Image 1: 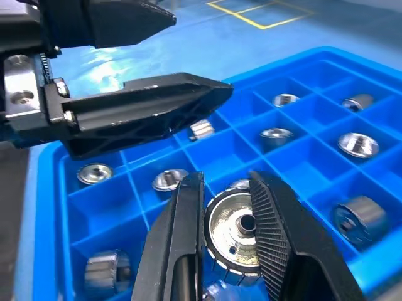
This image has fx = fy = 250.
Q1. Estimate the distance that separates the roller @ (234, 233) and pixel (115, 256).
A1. 108 mm.

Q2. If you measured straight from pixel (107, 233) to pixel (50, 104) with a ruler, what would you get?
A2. 114 mm.

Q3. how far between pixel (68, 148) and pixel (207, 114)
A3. 63 mm.

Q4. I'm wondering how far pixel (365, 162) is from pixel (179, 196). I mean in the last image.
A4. 205 mm.

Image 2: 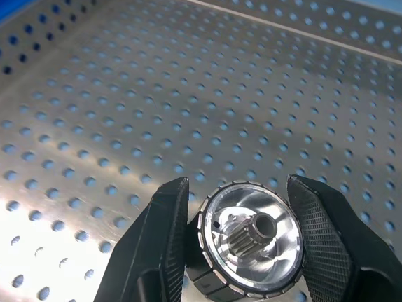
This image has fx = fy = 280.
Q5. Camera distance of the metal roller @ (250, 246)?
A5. 83 mm.

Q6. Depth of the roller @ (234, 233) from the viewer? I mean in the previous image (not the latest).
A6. 91 mm.

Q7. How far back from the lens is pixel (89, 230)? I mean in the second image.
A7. 168 mm.

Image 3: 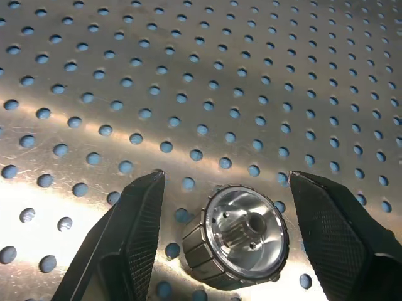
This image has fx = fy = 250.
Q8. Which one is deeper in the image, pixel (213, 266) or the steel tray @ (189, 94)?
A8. The steel tray @ (189, 94).

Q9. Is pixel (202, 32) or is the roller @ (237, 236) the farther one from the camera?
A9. Pixel (202, 32).

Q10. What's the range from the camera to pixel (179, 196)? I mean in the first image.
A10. 79 mm.

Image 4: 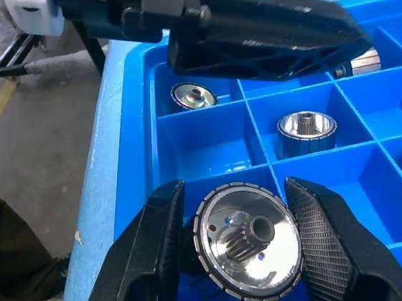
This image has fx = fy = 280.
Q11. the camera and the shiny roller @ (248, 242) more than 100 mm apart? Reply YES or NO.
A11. NO.

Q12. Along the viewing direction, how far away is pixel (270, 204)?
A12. 95 mm.

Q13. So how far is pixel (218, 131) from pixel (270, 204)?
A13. 99 mm.

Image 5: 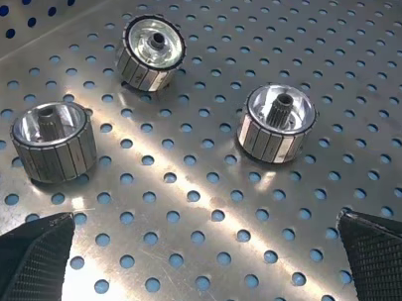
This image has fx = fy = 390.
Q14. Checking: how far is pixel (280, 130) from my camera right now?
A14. 205 mm.

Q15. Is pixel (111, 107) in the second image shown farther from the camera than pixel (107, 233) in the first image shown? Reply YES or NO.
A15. YES.

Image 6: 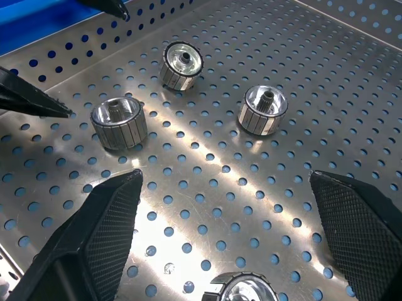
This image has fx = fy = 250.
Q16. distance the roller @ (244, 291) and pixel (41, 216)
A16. 135 mm.

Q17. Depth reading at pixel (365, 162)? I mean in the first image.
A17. 215 mm.

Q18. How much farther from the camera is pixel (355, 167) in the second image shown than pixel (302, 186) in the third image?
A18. 123 mm.

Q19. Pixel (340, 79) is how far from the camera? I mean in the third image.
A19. 206 mm.

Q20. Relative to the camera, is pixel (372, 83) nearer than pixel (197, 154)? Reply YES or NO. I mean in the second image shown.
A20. NO.

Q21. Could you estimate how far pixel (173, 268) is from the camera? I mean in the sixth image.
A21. 154 mm.

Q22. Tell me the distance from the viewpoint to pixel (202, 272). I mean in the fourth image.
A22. 82 mm.

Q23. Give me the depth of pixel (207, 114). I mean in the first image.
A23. 119 mm.

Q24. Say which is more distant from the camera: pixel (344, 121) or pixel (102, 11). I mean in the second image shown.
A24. Pixel (102, 11).

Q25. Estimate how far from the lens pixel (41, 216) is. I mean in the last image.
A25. 160 mm.

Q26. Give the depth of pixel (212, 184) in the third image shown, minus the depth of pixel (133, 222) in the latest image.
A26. 51 mm.

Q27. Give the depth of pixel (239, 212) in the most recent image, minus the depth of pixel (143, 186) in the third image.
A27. 94 mm.

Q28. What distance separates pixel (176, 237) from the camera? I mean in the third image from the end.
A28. 80 mm.

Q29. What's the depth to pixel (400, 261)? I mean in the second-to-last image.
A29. 80 mm.

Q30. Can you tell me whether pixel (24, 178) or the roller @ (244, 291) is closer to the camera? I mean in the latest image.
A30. The roller @ (244, 291).

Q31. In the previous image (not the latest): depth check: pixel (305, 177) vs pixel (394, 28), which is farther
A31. Pixel (394, 28).

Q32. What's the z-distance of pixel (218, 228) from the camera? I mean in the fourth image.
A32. 89 mm.

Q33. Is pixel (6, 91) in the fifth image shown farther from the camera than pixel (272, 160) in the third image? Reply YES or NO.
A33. YES.

